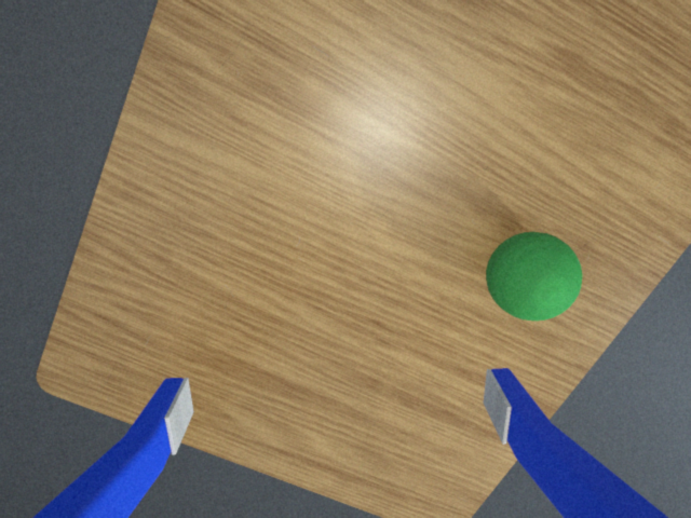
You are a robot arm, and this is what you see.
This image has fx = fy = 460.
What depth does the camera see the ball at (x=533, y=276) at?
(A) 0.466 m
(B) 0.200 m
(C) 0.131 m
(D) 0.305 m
(B)
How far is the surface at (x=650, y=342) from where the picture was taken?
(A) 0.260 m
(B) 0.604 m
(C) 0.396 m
(A)
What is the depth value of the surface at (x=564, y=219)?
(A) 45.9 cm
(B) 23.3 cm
(B)
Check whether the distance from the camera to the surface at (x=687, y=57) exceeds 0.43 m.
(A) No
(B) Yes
(A)
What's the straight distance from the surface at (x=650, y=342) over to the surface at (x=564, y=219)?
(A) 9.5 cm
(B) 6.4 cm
(A)
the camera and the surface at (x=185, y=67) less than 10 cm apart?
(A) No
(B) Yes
(A)
